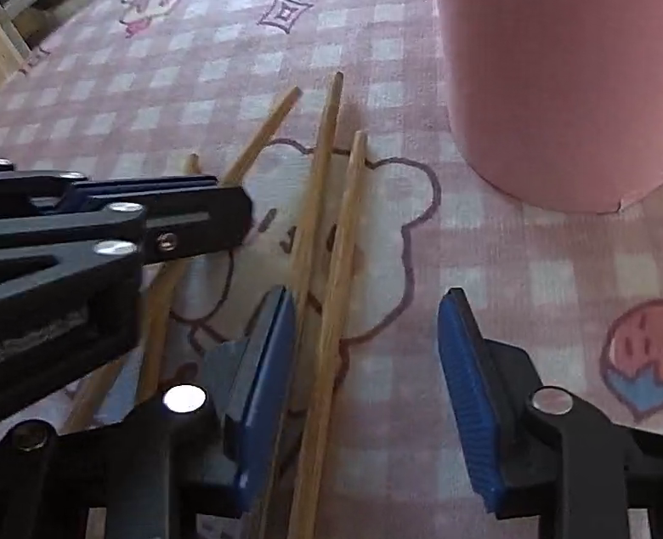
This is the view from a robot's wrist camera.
1. what is distance of the surface at (x=456, y=490) to the camera
(A) 21.7 cm
(B) 11.2 cm
(C) 41.9 cm
B
2. How far would I have to move to get from the surface at (x=456, y=490) to the surface at (x=587, y=114) in a straight line?
(A) 31.0 cm
(B) 9.1 cm
(C) 20.6 cm
(D) 13.7 cm
B
3. Which is nearer in depth, the surface at (x=411, y=317) or the surface at (x=587, y=114)?
(A) the surface at (x=411, y=317)
(B) the surface at (x=587, y=114)
B
4. Estimate how far from the lens the surface at (x=409, y=305) is.
(A) 7.2 cm
(B) 13.6 cm
B
5. In the actual world, the surface at (x=411, y=317) is how far from the surface at (x=3, y=187)?
(A) 11.0 cm
(B) 97.1 cm
(C) 47.0 cm
(D) 22.7 cm
A
6. How far are the surface at (x=409, y=305) and the surface at (x=214, y=446) from each other?
(A) 7.5 cm
(B) 11.6 cm
(C) 4.8 cm
A
7. Check whether the surface at (x=3, y=187) lies at a greater depth than the surface at (x=214, y=446).
(A) Yes
(B) No
A
